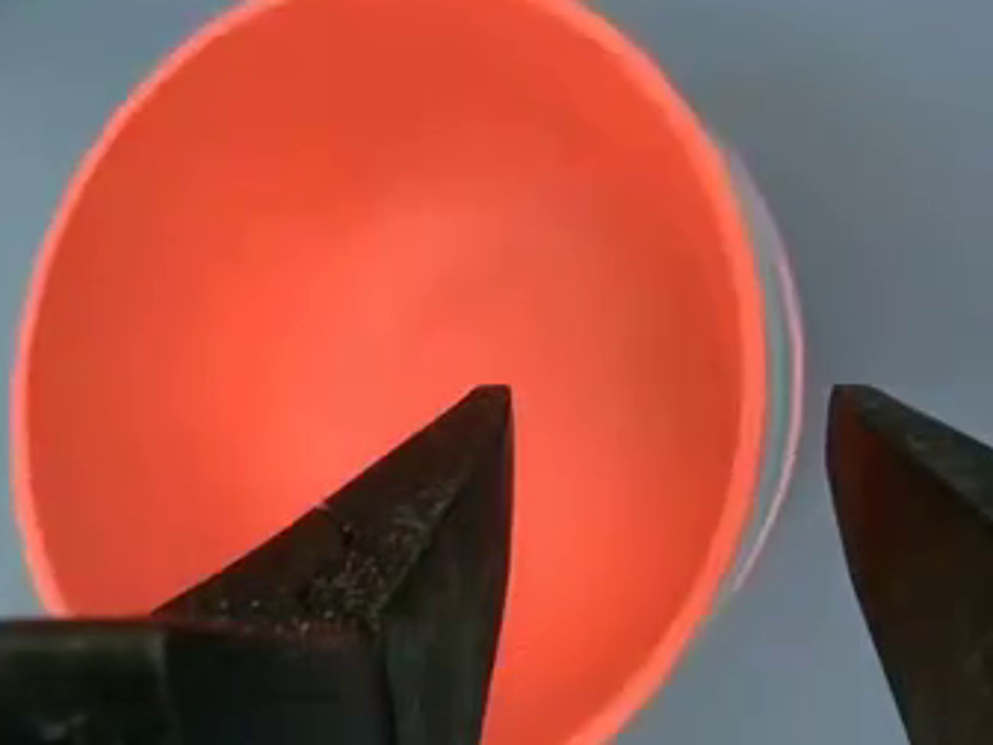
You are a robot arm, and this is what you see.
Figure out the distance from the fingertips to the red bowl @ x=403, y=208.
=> about 14.5 centimetres
